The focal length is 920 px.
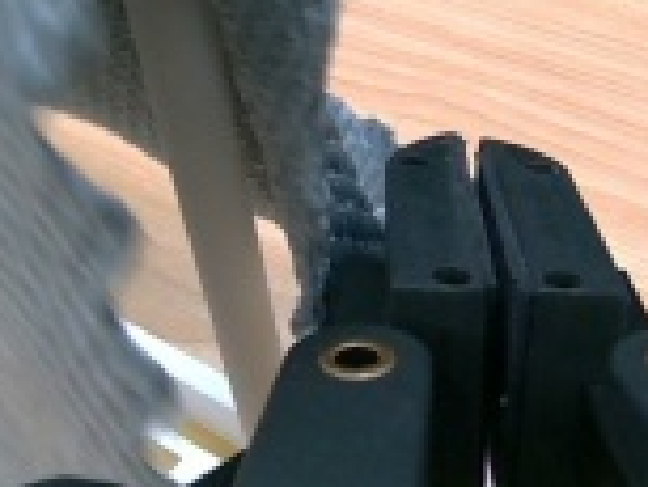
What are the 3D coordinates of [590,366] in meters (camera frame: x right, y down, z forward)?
(0.022, 0.010, 0.077)

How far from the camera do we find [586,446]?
78mm

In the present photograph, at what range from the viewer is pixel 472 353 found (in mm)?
78

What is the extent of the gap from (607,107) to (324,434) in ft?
0.88

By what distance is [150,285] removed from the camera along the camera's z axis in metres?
0.27

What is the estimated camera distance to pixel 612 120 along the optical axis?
0.30 m

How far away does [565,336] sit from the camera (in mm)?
76

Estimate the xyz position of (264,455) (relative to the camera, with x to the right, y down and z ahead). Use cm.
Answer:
(-0.4, 1.4, 6.2)

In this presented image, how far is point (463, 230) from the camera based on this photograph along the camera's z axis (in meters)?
0.09

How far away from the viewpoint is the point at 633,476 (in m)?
0.07

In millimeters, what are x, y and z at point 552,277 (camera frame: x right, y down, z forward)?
(20, 3, 78)

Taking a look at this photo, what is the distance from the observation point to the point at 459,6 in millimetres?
360

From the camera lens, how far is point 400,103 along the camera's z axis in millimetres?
319
